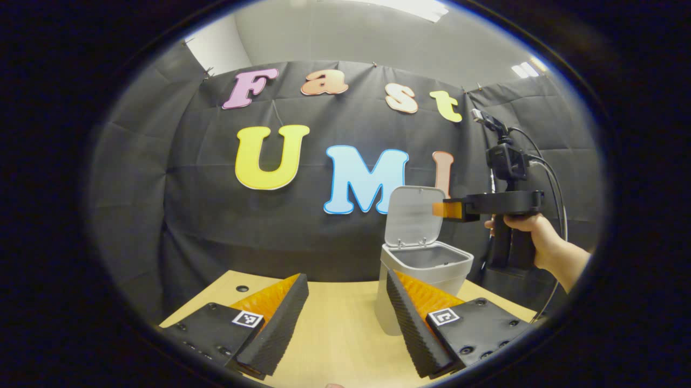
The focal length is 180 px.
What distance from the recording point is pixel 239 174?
681 millimetres

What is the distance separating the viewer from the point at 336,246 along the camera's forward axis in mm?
757

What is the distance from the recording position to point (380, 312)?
0.424m

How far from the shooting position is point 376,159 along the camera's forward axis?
782 mm

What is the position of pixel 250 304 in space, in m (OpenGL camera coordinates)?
(-0.059, -0.077, -0.078)

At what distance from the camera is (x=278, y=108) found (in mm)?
709

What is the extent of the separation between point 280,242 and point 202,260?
0.508 m

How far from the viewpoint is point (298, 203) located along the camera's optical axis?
730mm

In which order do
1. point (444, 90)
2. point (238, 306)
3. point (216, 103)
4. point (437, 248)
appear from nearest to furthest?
point (238, 306)
point (437, 248)
point (216, 103)
point (444, 90)

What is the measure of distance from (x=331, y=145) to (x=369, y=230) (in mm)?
478

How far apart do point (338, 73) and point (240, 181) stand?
86.9cm

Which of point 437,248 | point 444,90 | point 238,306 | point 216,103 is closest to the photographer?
point 238,306

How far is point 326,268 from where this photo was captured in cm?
75.2

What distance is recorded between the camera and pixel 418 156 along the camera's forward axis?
81.7 centimetres

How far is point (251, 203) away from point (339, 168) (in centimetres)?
43.2

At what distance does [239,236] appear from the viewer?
0.684m

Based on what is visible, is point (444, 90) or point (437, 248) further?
point (444, 90)

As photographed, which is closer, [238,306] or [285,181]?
[238,306]

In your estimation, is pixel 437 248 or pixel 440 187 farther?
pixel 440 187

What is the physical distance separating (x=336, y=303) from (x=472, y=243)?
86.2 centimetres

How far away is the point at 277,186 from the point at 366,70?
93.3 cm

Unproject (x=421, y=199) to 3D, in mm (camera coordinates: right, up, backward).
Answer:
(257, -3, -520)

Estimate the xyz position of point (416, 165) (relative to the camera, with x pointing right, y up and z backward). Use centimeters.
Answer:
(37.8, 19.3, -81.5)
